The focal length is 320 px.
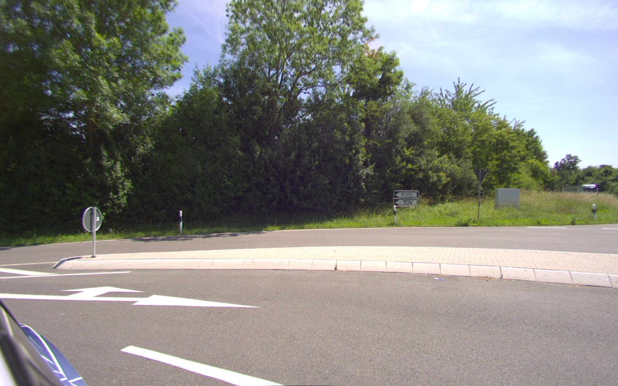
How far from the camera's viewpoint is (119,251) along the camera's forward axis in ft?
32.6

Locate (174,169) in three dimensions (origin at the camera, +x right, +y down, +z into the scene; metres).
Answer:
(-6.68, -1.13, 16.56)

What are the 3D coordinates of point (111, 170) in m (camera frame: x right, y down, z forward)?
(-9.84, -1.06, 16.39)

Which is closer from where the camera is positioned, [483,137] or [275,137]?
[275,137]

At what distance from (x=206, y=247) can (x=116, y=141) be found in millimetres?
10171

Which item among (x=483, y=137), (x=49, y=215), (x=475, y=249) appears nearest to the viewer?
(x=475, y=249)

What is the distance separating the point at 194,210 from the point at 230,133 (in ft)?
16.7

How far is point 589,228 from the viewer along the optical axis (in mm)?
13859

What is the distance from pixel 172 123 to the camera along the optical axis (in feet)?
56.6

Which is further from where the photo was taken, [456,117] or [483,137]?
[483,137]

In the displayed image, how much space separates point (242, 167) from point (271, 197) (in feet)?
7.94

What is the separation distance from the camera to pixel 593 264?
5884 mm

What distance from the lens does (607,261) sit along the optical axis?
612cm

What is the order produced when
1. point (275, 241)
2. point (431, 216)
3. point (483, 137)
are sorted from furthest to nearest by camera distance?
1. point (483, 137)
2. point (431, 216)
3. point (275, 241)

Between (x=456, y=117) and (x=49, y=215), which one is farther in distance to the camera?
(x=456, y=117)

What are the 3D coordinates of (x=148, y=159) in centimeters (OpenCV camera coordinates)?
(-811, -167, 1674)

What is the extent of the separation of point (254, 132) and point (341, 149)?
5.32m

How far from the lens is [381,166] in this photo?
20809mm

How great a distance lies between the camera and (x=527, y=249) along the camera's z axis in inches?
304

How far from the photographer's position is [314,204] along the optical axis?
19.3m

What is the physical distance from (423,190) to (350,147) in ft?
19.0

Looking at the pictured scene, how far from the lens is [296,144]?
18.1 metres

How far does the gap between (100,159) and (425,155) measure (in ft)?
63.0
